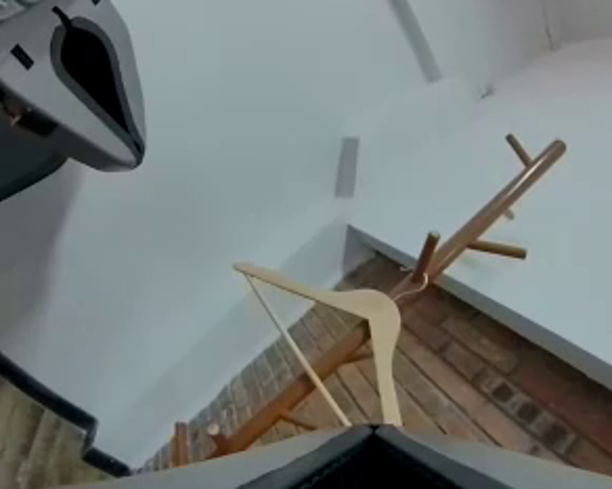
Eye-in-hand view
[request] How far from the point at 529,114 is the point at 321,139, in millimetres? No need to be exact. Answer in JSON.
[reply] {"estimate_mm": 749}
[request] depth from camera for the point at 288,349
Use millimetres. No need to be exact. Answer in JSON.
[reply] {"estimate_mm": 1017}
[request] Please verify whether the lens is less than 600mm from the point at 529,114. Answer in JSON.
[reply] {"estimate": false}
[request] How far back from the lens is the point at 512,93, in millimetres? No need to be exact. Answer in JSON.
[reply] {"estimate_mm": 1098}
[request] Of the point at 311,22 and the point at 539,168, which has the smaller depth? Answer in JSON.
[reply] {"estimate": "point at 539,168"}
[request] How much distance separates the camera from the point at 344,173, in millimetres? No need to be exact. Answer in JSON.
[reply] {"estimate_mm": 1130}
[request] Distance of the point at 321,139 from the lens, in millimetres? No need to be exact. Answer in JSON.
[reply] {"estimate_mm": 1108}
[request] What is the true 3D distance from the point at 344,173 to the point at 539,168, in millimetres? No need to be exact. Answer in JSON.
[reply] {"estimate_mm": 740}
